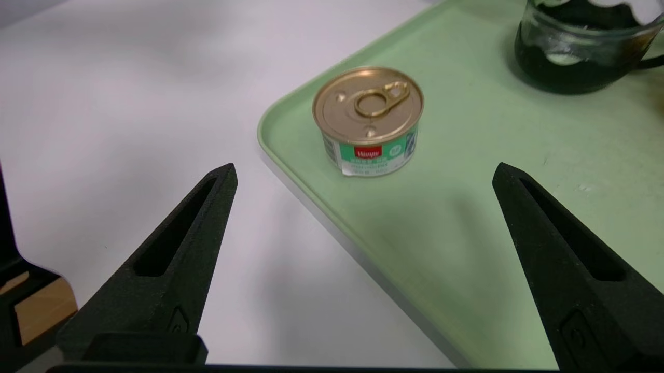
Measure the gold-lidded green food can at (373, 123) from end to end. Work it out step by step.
Actual size ≈ 7.1 cm
Opposite edges: (355, 69), (390, 171)
Size in the image = √((390 − 355)² + (171 − 69)²) = 108 px
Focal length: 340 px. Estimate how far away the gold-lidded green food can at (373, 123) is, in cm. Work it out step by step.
Depth = focal length × actual size / size in the image = 340 × 7.1 / 108 = 22.4 cm
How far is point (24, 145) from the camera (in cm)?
29.0
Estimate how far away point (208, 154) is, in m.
0.249
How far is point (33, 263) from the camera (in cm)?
21.8
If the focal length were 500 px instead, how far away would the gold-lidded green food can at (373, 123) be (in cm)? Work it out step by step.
Depth = focal length × actual size / size in the image = 500 × 7.1 / 108 = 32.9 cm
